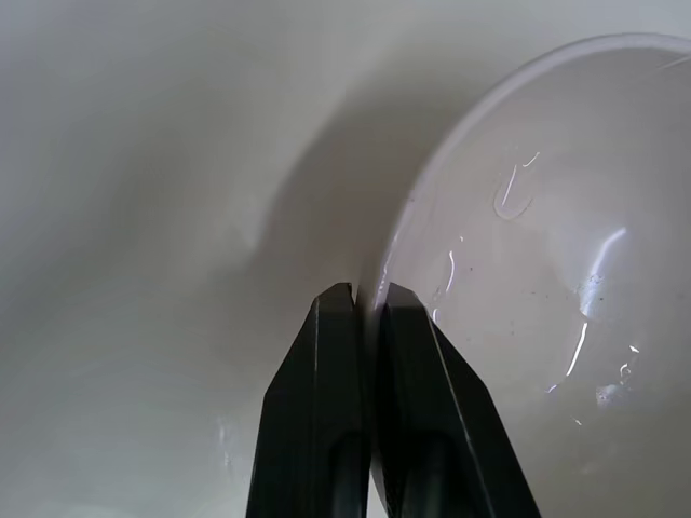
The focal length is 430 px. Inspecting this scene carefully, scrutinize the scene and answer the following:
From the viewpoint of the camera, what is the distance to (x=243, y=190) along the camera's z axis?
0.433ft

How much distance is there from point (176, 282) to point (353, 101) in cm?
8.1

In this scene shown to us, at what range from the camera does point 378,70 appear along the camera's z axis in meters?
0.143

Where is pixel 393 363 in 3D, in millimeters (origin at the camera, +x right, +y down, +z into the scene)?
(8, 16, 67)

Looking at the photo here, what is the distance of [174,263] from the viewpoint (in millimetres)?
126

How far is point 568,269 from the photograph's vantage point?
5.23 inches

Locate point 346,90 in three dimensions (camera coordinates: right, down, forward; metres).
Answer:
(0.002, -0.056, 0.140)

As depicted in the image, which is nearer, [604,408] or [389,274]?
[389,274]

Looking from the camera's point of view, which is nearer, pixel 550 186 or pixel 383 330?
pixel 383 330

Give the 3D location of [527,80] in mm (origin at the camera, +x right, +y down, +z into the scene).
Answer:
(33, -31, 73)

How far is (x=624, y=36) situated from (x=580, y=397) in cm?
10.8

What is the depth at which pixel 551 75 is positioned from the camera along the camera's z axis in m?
0.076

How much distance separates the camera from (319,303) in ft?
0.246

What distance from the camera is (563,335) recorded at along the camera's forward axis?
5.38 inches

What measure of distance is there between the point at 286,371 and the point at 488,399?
3.1cm

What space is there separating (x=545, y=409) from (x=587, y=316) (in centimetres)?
3.3

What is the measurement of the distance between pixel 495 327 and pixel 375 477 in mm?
72

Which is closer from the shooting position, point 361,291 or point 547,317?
point 361,291

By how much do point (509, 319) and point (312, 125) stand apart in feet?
0.286

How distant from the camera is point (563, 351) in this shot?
5.39 inches

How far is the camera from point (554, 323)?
13.5cm
